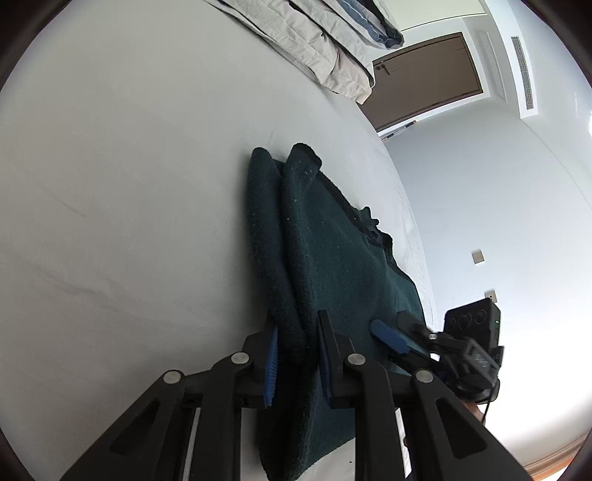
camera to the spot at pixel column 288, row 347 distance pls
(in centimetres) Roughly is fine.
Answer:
Close to 11 cm.
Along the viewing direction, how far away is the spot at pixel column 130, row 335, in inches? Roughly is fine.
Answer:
I'd estimate 3 in.
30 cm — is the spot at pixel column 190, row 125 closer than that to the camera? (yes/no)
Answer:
yes
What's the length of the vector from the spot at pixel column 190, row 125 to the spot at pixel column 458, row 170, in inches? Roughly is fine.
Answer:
Around 95 in, point to point.
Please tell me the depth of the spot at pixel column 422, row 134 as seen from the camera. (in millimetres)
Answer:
2174 mm, roughly.
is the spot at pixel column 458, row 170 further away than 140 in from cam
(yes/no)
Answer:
no
